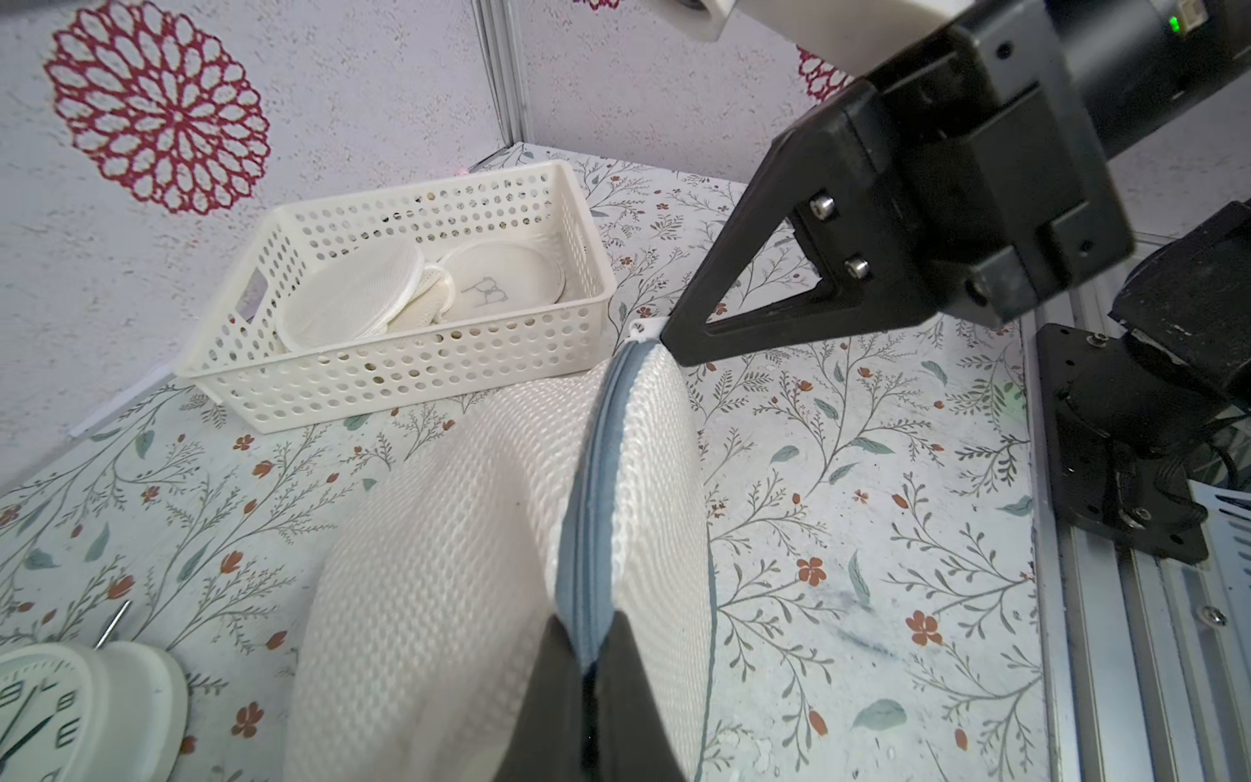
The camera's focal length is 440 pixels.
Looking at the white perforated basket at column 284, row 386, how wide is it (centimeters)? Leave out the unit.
33.6
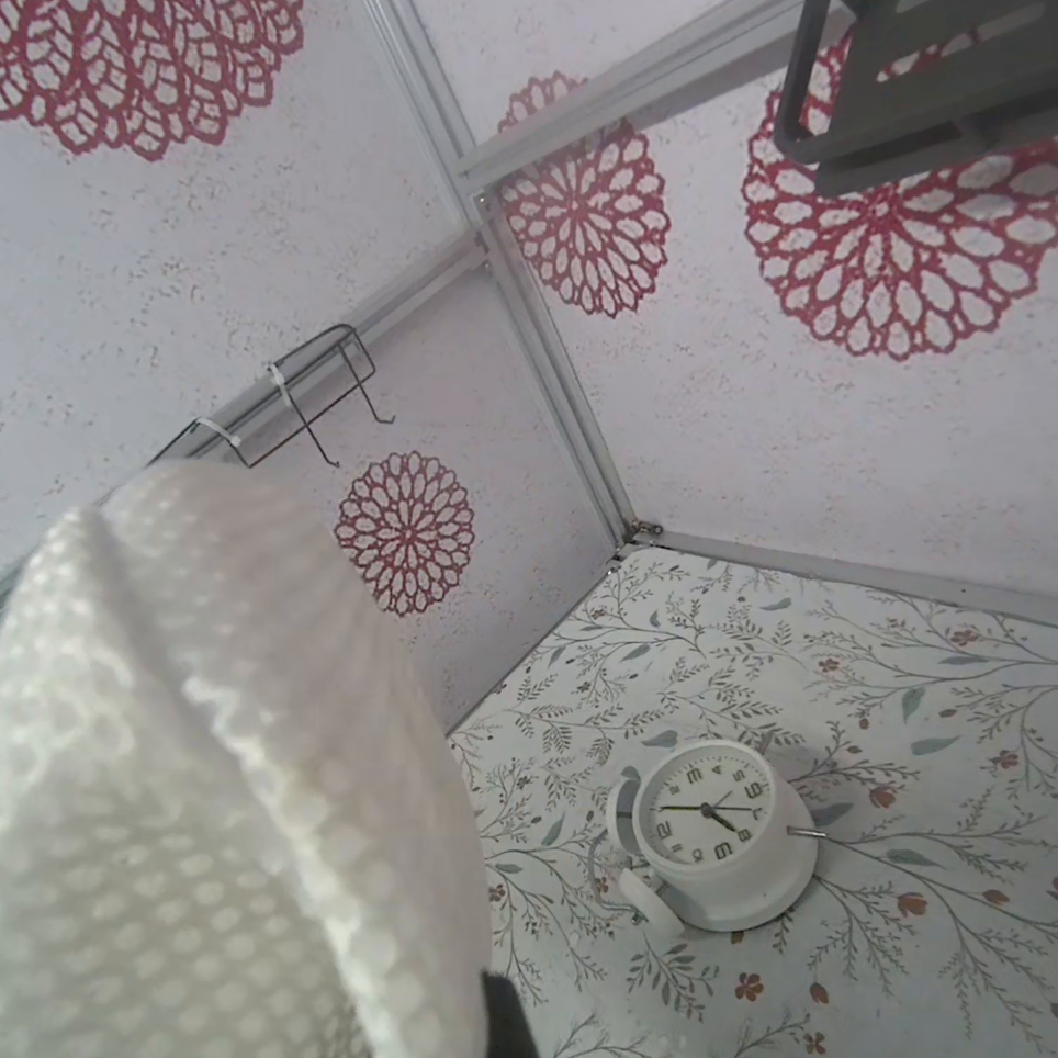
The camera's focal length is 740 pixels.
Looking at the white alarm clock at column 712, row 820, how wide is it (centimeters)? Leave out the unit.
12.5
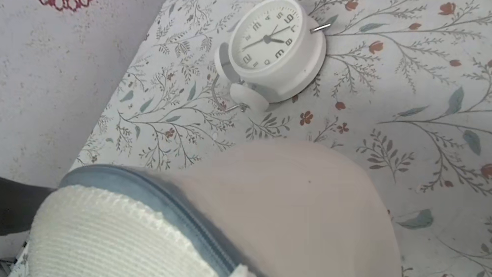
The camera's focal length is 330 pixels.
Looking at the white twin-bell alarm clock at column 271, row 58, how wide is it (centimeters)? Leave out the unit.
12.0
